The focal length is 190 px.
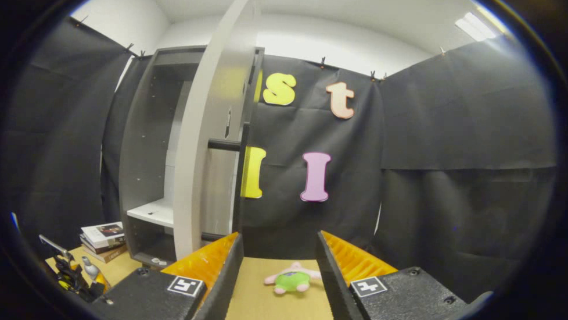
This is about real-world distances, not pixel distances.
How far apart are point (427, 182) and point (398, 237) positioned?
1.286ft

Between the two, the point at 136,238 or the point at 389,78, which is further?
the point at 389,78

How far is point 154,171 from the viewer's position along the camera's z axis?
66.1cm

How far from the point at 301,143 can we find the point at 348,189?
42.6cm

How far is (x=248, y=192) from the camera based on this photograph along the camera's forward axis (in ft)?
3.350

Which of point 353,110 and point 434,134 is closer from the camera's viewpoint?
point 434,134

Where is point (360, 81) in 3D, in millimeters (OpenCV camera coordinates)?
(544, -624, 1122)

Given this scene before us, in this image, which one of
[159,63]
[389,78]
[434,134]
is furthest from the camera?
[389,78]

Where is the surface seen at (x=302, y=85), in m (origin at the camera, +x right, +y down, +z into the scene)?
(0.121, -0.550, 1.113)

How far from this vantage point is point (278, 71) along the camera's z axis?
1.111m

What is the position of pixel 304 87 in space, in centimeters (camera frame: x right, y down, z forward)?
(13.2, -53.0, 111.2)

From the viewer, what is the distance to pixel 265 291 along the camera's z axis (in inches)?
23.78

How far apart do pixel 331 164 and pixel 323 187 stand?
15.2cm

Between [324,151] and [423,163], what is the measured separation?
22.41 inches

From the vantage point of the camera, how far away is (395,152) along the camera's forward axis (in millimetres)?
948

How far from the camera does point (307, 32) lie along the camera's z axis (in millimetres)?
1157

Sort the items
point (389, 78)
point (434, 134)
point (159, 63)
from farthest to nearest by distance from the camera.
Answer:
point (389, 78), point (434, 134), point (159, 63)

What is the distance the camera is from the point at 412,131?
0.827 metres

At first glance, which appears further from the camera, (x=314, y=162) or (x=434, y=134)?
(x=314, y=162)

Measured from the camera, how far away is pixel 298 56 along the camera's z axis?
3.740 ft

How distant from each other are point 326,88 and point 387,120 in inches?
17.89

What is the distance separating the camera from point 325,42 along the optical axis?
115.7 centimetres

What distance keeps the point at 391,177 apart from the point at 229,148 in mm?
1063
